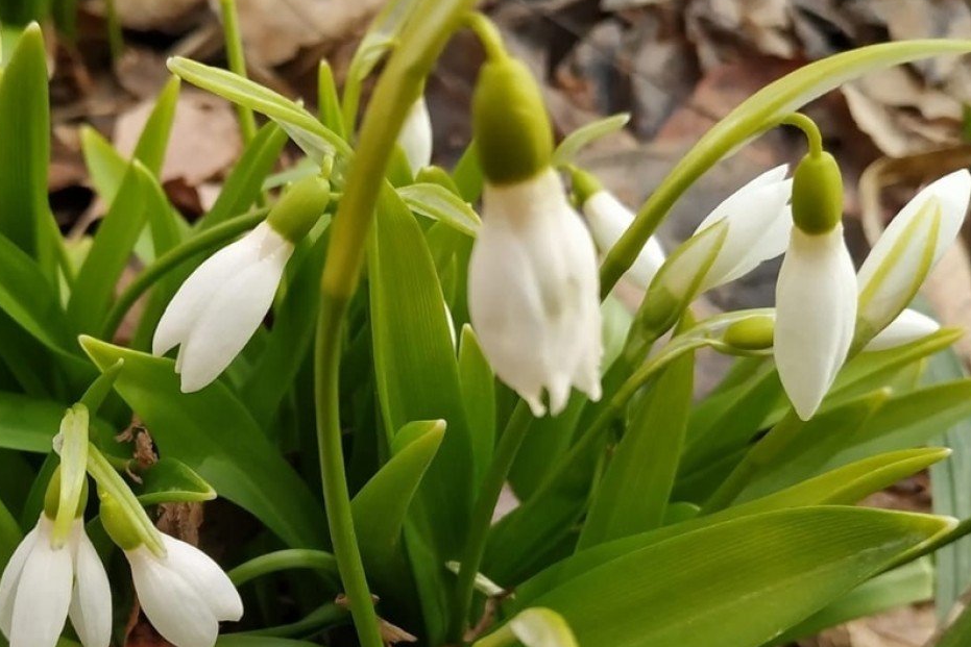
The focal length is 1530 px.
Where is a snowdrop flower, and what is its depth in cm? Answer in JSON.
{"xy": [531, 251], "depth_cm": 13.2}
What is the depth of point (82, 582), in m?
0.175
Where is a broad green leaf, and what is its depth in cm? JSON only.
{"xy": [675, 639], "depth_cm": 18.5}
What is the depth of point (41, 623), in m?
0.171
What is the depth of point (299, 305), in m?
0.219
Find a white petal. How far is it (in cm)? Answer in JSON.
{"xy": [814, 317], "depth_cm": 16.2}
